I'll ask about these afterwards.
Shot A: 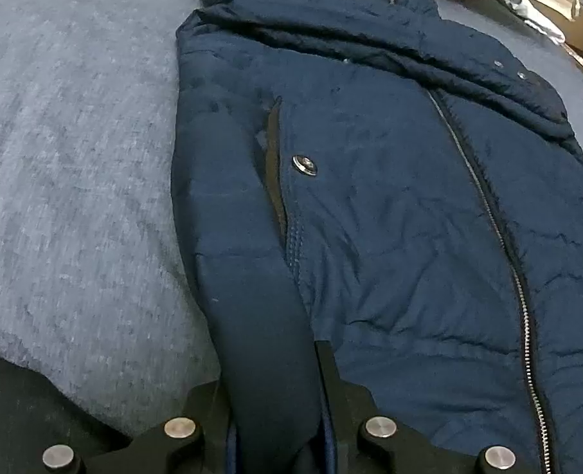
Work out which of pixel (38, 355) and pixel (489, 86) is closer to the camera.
Pixel (38, 355)

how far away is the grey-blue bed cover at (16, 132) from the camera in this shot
21.2 cm

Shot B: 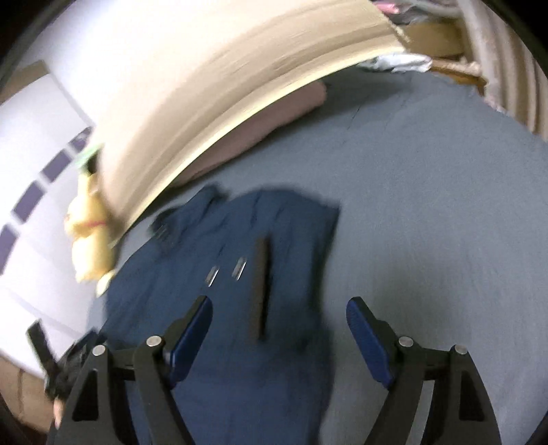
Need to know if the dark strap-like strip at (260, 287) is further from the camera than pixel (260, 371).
Yes

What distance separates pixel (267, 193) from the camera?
28.0 cm

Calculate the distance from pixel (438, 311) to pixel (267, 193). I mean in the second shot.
24.3 cm

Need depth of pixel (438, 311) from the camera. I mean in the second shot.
12.7 cm

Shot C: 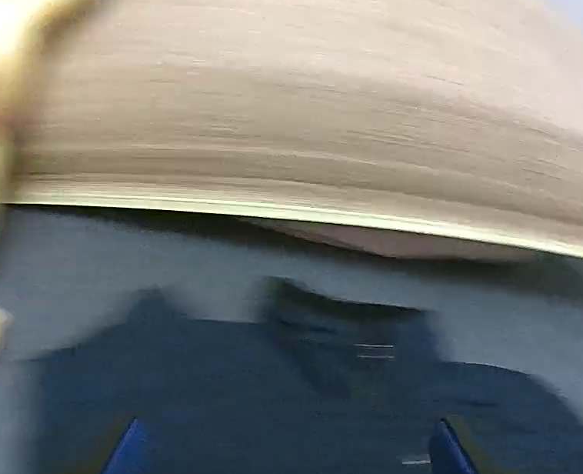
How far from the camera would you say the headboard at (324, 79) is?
43.5 cm

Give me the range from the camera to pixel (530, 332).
54.2 cm

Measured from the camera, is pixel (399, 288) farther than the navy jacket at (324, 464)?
Yes

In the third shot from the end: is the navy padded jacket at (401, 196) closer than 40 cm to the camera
Yes

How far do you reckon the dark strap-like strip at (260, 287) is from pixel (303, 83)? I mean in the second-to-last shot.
36.4 cm

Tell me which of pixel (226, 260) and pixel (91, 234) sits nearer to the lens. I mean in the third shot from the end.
Pixel (226, 260)

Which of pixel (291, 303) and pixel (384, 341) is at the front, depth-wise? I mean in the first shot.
Pixel (291, 303)

